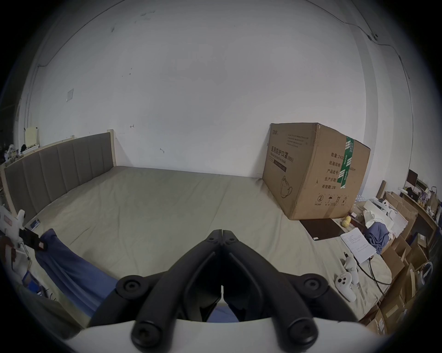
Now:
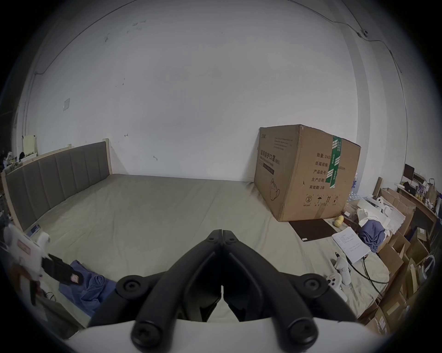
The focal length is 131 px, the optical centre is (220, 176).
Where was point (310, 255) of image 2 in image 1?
[322, 255]
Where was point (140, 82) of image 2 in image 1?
[148, 72]
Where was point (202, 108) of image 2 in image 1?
[213, 101]
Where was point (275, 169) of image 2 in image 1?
[288, 166]
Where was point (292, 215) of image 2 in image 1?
[303, 213]
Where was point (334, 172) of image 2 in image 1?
[345, 172]
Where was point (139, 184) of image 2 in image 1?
[144, 177]
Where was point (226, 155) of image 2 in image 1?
[235, 150]
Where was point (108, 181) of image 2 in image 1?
[112, 173]
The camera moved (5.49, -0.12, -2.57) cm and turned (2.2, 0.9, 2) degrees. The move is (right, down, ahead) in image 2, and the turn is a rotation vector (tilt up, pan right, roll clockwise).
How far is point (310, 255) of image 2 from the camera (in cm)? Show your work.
Same point in image 1: (322, 255)
Lens distortion: too large to triangulate
Estimated depth ~ 38.5 cm
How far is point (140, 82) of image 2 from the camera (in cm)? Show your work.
Same point in image 1: (148, 72)
Lens distortion: too large to triangulate
Estimated depth ~ 86.8 cm
